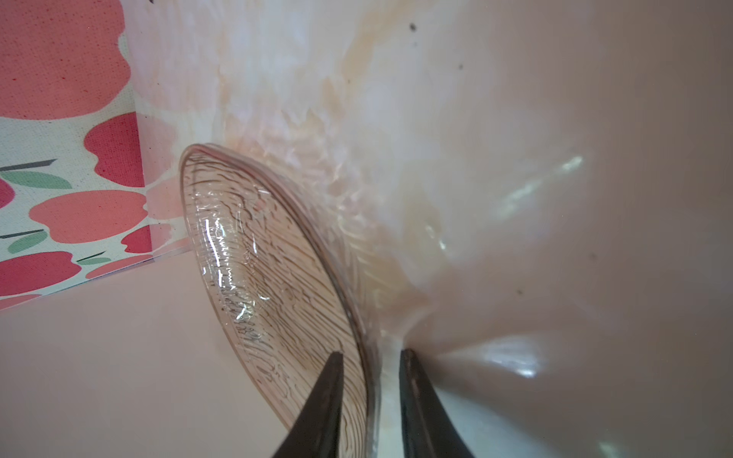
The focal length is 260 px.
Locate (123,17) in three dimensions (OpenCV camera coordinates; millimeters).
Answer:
(-216, -164, 223)

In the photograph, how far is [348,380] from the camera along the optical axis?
0.116 metres

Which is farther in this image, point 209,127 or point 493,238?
point 209,127

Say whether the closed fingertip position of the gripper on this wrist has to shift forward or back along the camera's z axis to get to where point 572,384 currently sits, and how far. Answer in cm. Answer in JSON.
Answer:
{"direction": "back", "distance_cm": 3.5}

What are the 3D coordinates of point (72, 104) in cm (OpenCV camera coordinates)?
(-30.8, -11.1, 26.4)

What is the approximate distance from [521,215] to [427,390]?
2.02 inches

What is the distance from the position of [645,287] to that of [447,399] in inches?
2.65

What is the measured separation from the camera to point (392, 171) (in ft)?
0.249

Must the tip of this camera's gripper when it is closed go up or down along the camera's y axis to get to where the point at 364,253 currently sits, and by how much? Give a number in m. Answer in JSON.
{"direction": "up", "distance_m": 0.039}

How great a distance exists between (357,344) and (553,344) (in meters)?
0.069

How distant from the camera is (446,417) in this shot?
6.4cm

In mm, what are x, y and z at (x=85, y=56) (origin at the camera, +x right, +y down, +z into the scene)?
(-261, -139, 234)

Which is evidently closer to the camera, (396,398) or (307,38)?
(307,38)

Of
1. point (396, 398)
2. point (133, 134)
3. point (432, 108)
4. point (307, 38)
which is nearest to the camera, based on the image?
point (432, 108)

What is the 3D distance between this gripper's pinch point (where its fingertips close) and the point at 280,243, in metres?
0.064

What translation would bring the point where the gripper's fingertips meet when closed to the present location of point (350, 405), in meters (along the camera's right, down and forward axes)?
(-0.009, 0.031, 0.025)

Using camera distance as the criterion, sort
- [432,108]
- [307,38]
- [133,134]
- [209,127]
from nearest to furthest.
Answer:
[432,108]
[307,38]
[209,127]
[133,134]

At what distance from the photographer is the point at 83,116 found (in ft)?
0.918

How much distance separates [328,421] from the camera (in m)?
0.064

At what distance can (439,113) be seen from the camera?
0.203ft

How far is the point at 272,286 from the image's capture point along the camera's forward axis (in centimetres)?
14.1

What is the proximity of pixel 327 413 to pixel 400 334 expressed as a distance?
0.124 feet

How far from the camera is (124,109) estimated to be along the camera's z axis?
0.296 metres

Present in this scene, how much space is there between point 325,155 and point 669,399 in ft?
0.331

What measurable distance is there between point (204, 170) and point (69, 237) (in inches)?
21.82

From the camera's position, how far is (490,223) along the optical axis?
62mm

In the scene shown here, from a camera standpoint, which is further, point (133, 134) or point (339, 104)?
point (133, 134)
